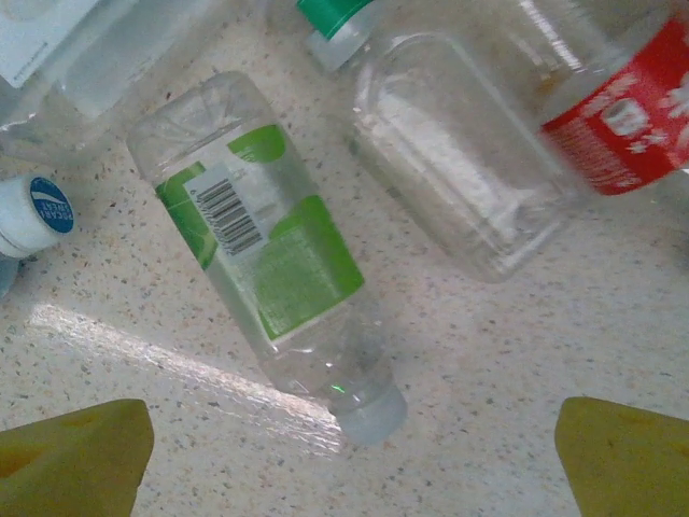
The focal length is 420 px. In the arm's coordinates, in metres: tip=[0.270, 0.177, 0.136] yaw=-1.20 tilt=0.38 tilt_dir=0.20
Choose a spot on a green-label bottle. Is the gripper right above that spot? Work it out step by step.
Green-label bottle: at (275, 248)
Where the gripper would land: (339, 336)
Offset right in the image ≈ -0.024 m
Offset up in the image ≈ 0.035 m
Image right, in the arm's axes = (cos(yaw), sin(yaw)) = (cos(-1.20), sin(-1.20)) = (0.362, -0.932)
Image up, in the arm's axes = (-sin(yaw), cos(yaw)) = (0.932, 0.362)
Move = offset right * image right + offset up * image up = -0.024 * (0.362, -0.932) + 0.035 * (0.932, 0.362) = (0.024, 0.035) m
New position = tip + move = (0.270, 0.177) + (0.024, 0.035) = (0.294, 0.212) m
Length of the move = sqrt(0.024^2 + 0.035^2) = 0.042 m
Lined up (within 0.02 m)? 0.042 >= 0.02, so no
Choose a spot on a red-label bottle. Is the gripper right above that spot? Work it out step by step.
Red-label bottle: at (624, 108)
Where the gripper would land: (339, 336)
Offset right in the image ≈ 0.109 m
Offset up in the image ≈ 0.086 m
Image right, in the arm's axes = (cos(yaw), sin(yaw)) = (cos(-1.20), sin(-1.20)) = (0.362, -0.932)
Image up, in the arm's axes = (-sin(yaw), cos(yaw)) = (0.932, 0.362)
Move = offset right * image right + offset up * image up = 0.109 * (0.362, -0.932) + 0.086 * (0.932, 0.362) = (0.120, -0.070) m
New position = tip + move = (0.270, 0.177) + (0.120, -0.070) = (0.390, 0.107) m
Length of the move = sqrt(0.120^2 + (-0.070)^2) = 0.139 m
Lined up (within 0.02 m)? 0.139 >= 0.02, so no
